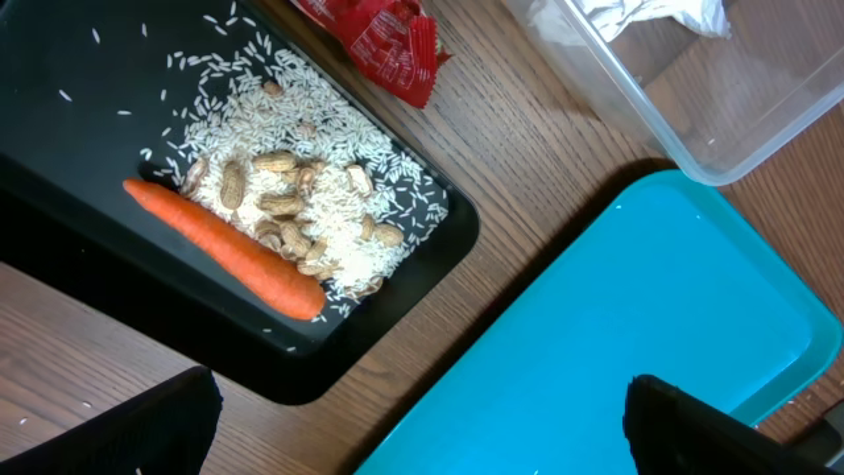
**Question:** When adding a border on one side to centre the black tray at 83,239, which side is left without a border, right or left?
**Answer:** right

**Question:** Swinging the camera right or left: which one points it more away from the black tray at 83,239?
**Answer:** right

